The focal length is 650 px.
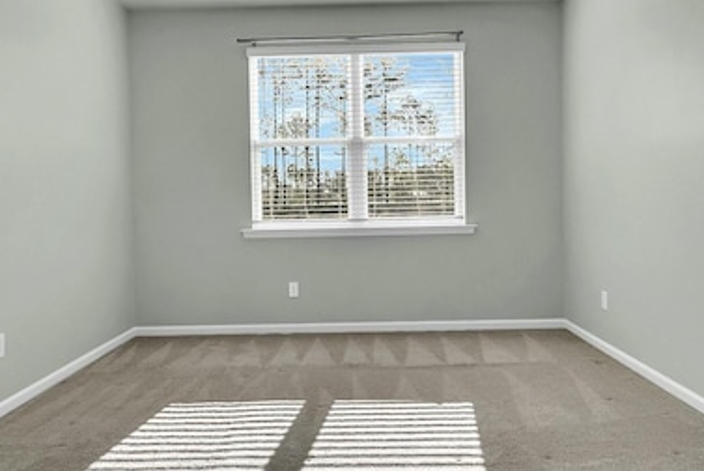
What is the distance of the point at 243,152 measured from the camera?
195 inches

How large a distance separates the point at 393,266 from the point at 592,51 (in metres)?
2.06

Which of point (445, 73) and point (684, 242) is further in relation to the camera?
point (445, 73)

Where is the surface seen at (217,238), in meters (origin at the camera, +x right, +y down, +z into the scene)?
(-1.04, 0.02, 4.98)

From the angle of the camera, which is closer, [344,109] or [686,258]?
[686,258]

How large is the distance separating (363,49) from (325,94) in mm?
442

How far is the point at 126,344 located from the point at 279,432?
2.29 m

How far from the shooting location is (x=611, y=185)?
159 inches

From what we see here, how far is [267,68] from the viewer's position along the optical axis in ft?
16.3

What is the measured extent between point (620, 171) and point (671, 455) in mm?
1862

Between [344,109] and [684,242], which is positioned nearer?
[684,242]

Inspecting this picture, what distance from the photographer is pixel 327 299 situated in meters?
5.02

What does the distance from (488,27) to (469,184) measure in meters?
1.20

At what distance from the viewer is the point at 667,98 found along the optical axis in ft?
10.7

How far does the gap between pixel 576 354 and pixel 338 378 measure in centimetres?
157

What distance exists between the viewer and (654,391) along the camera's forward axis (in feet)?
11.0

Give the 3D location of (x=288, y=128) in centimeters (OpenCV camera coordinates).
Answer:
(-50, -84, 501)

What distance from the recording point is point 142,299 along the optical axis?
197 inches

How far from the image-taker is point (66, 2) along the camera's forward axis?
12.5 feet

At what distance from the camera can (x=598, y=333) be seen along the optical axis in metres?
4.36

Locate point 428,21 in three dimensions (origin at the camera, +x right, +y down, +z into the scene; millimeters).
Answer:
(580, -1629, 4898)
